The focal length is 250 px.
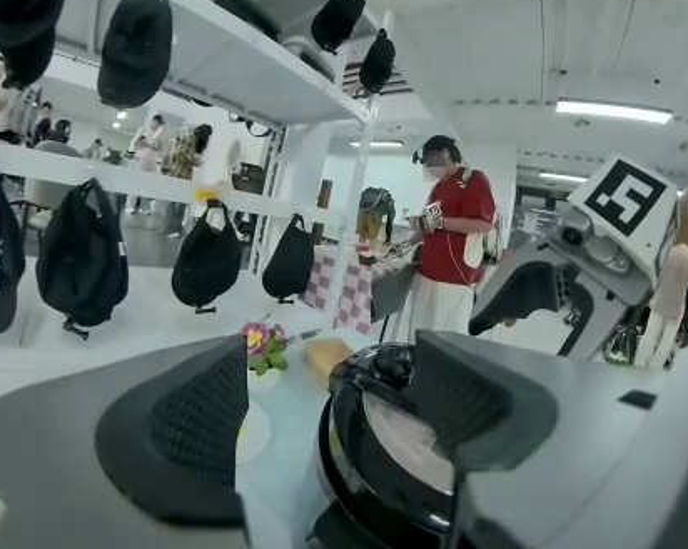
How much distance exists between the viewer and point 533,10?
996 millimetres

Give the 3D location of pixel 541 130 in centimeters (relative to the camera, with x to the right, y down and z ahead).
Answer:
(301.0, -195.1, 280.9)

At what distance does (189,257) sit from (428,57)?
303.6cm

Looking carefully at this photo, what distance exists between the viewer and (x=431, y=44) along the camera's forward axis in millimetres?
1795

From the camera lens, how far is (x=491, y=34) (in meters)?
1.422

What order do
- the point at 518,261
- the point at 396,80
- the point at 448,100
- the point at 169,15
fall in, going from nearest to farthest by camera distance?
the point at 518,261 → the point at 169,15 → the point at 448,100 → the point at 396,80

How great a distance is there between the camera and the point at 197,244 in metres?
0.508

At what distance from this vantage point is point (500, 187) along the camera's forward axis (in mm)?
3695

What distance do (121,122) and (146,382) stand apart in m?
5.978

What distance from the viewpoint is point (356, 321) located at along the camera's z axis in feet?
4.489

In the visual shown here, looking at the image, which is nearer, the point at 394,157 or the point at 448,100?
the point at 448,100

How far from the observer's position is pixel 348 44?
901 millimetres

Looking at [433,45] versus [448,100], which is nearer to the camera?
[433,45]

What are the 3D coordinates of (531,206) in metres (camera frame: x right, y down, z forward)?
(3.616, -1.132, 4.107)

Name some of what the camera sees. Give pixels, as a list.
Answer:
- cooker (388, 491)

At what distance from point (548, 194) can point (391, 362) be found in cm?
555.9

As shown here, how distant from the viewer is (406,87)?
10.625ft

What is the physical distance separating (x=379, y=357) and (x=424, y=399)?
0.151m
